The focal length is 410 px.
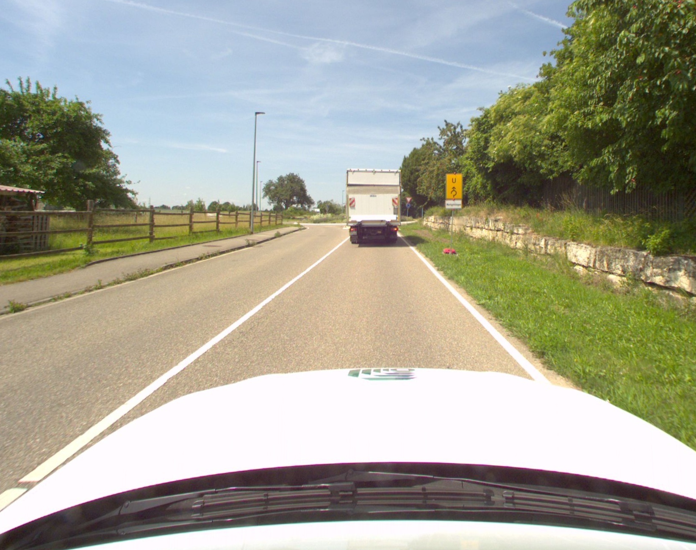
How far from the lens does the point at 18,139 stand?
23885mm

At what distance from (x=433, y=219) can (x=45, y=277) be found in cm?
2981

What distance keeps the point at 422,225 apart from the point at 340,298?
3553 centimetres

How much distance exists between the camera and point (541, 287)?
844 cm

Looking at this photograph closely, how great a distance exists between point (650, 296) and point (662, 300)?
185 mm

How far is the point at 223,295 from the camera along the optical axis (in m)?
8.25

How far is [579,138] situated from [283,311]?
326 inches

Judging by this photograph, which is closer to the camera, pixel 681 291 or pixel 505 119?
pixel 681 291

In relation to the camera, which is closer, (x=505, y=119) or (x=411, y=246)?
(x=505, y=119)

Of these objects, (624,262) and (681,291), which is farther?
(624,262)

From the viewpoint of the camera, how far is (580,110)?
840 cm

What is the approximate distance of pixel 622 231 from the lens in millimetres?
8581

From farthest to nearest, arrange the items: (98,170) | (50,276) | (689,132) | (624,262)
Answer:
(98,170), (50,276), (624,262), (689,132)

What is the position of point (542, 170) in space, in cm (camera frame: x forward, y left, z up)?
(1559, -787, 412)

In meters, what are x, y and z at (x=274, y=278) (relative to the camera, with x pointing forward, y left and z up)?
(10.37, 1.75, -0.05)

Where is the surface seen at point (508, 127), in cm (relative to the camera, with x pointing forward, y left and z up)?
(1498, -629, 562)

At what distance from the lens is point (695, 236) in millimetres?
6888

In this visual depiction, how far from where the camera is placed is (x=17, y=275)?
9.67 metres

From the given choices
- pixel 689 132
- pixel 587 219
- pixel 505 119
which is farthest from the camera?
pixel 505 119

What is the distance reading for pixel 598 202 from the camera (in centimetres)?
1284

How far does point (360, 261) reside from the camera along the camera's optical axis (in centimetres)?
1370

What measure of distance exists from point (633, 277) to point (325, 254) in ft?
35.3

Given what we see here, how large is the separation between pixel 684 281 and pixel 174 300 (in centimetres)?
869
